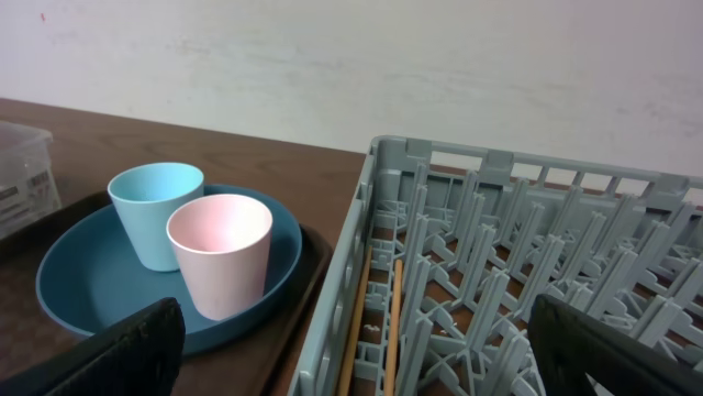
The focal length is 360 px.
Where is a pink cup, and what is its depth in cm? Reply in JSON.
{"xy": [218, 227], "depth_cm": 30.0}
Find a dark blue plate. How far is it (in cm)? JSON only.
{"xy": [96, 285], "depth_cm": 30.3}
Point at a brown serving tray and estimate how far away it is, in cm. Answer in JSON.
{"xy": [233, 370], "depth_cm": 25.7}
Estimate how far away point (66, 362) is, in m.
0.061
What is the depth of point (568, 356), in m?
0.080
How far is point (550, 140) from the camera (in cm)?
56.0
